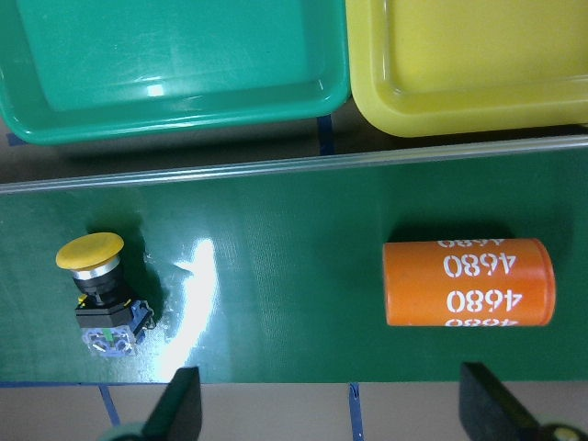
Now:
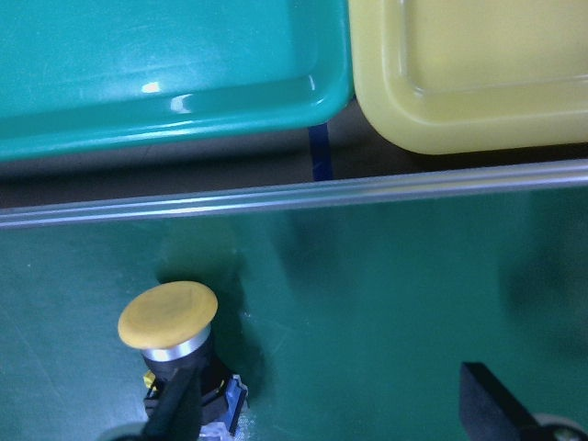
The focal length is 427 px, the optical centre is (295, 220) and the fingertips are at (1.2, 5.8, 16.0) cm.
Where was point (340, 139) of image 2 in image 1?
[341, 126]
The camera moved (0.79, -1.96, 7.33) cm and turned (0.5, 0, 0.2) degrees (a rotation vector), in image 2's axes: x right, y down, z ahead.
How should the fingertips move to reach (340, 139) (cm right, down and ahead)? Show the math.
Match in image 1: (341, 126)
Lens distortion: small
Without the rotation = (341, 126) rotated by (-0.5, 0, -0.2) degrees = (341, 130)
Parallax in y = 130 - 139 = -9 px, too small to triangulate
Depth: about 22.1 cm
Right of the camera = (x - centre x) * depth / focal length = (340 - 295) * 22.1 / 427 = 2.3 cm
Down from the camera = (y - centre y) * depth / focal length = (139 - 220) * 22.1 / 427 = -4.2 cm
From the fingertips = (right, down, depth) - fingertips = (2.3, -4.2, 22.1) - (1.2, 5.8, 16.0) = (1.1, -10.0, 6.1) cm
Between the fingers? no
